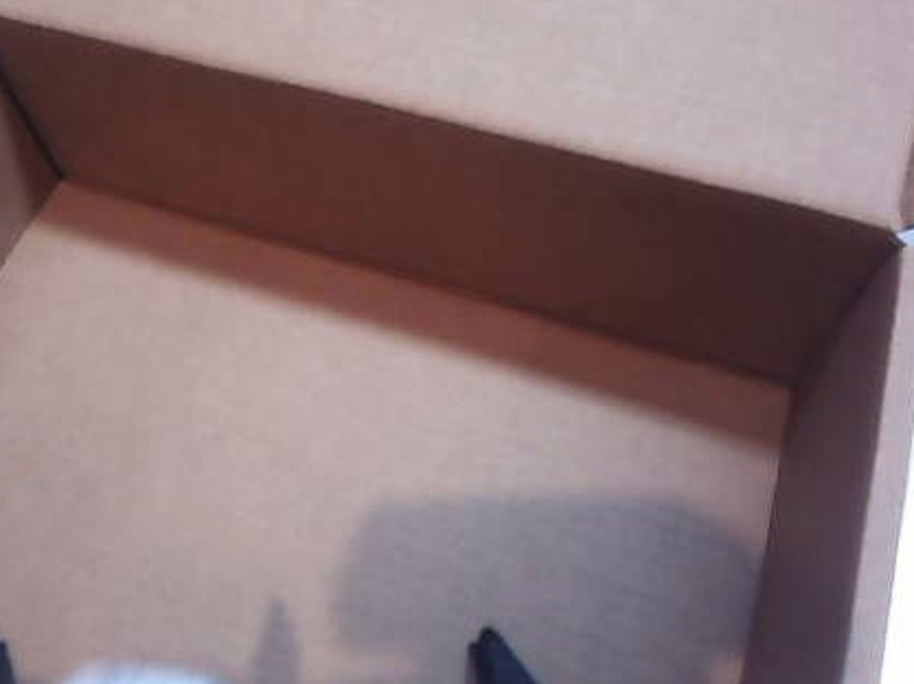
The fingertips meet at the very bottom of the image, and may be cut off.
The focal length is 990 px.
Query: Find the left/right offset of the box at pixel (371, 255) relative to the tips of the gripper.
Result: 14 millimetres right
Query: Along the approach direction, how far is the box at pixel (371, 255) past the fingertips?
Result: 148 millimetres
